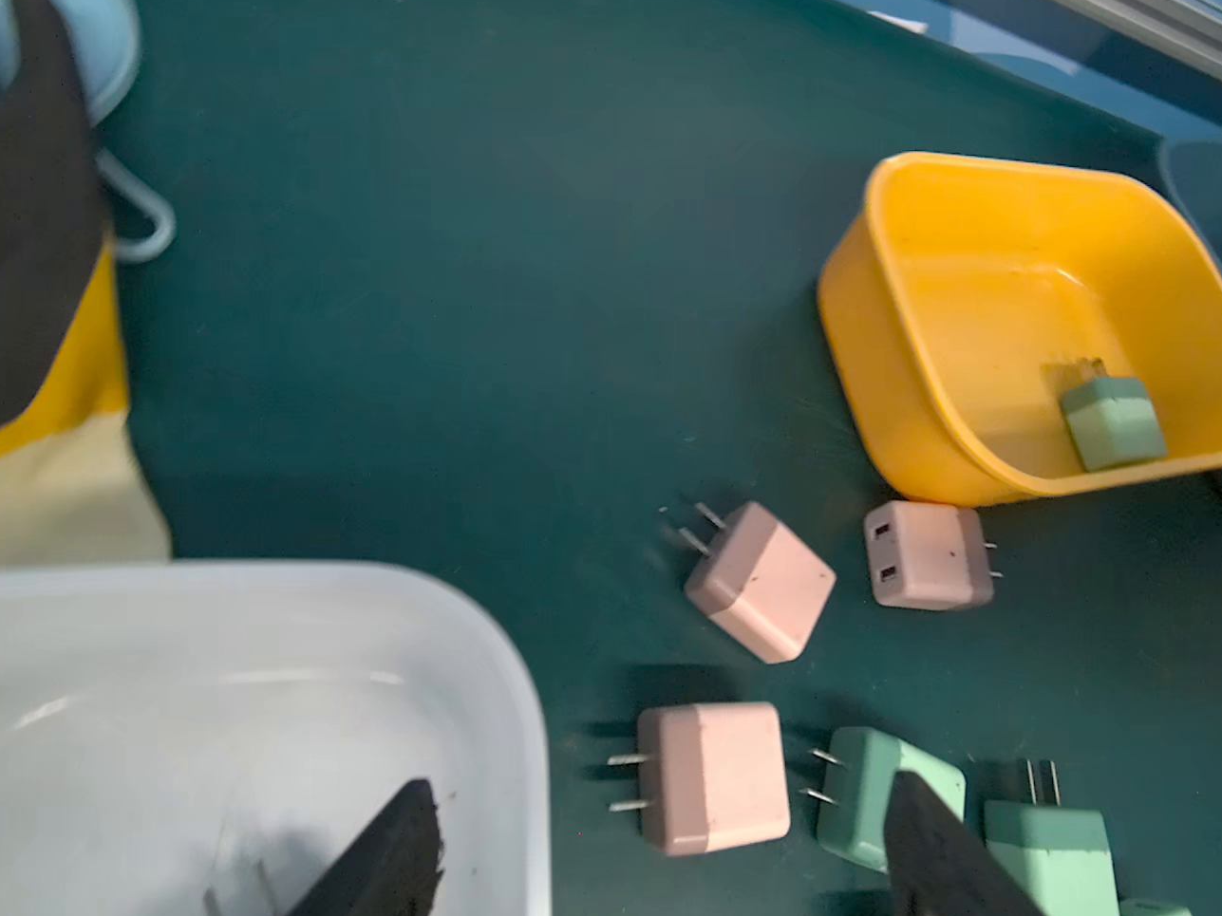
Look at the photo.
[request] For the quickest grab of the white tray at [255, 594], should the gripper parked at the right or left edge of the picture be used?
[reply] left
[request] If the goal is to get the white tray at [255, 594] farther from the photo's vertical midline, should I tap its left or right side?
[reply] right
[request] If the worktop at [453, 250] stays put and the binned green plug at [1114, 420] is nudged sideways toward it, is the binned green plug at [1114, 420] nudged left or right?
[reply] left
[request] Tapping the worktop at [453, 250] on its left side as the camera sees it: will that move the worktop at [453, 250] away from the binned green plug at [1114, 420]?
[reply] no
